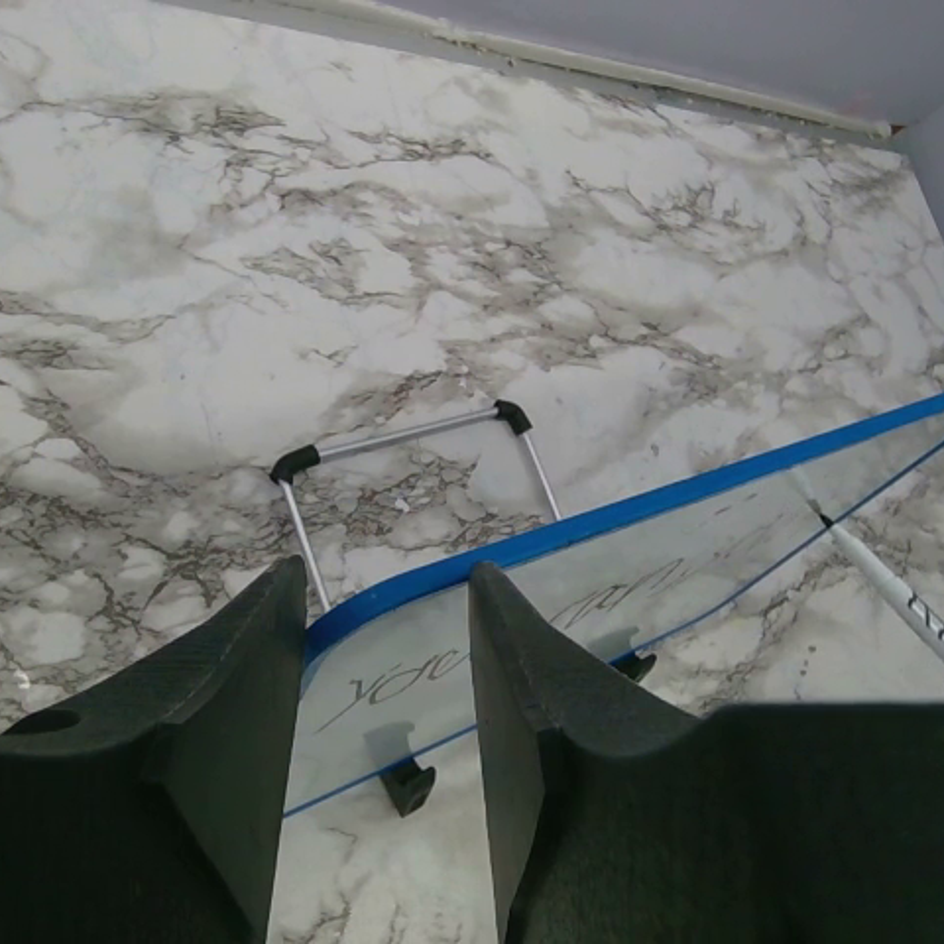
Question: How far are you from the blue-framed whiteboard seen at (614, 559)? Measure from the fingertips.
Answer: ~80mm

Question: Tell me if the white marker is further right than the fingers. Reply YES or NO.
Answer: YES

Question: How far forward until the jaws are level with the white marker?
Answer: ~60mm

